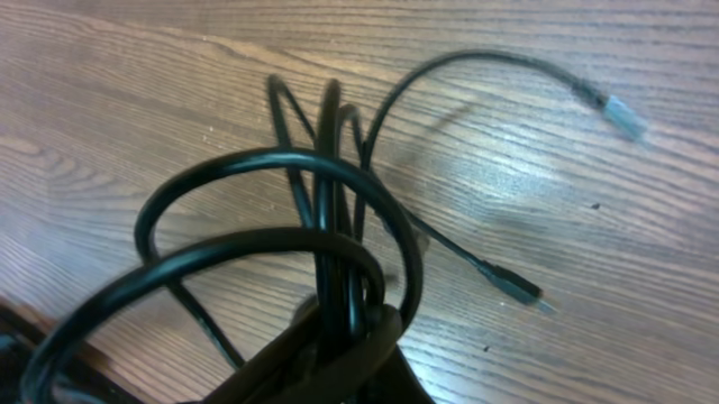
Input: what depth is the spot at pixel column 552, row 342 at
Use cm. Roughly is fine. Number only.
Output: 24
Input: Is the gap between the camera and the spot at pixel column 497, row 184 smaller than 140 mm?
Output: Nope.
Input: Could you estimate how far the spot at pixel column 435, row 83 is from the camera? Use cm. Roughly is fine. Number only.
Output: 27
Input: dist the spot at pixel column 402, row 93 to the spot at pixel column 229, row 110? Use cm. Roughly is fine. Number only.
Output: 16
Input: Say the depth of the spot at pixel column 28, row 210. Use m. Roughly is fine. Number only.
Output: 0.44
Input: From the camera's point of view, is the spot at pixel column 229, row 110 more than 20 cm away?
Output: Yep.
